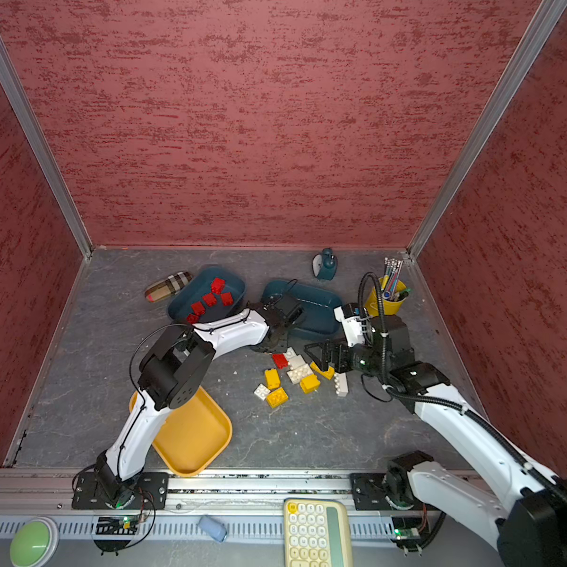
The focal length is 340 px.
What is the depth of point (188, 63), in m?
0.808
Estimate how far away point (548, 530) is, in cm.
39.0
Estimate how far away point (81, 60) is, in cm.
81.1
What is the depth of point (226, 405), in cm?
87.8
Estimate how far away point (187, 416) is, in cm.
85.2
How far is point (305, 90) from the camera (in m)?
0.855
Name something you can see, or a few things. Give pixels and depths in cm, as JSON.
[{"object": "red lego", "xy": [218, 285], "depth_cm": 109.8}, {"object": "green push button", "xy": [32, 536], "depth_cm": 68.6}, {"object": "cream green calculator", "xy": [317, 531], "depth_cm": 68.7}, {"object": "yellow lego", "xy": [310, 383], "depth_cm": 89.9}, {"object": "yellow lego centre upright", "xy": [272, 378], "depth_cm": 90.0}, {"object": "teal white small bottle", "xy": [324, 264], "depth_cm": 110.3}]
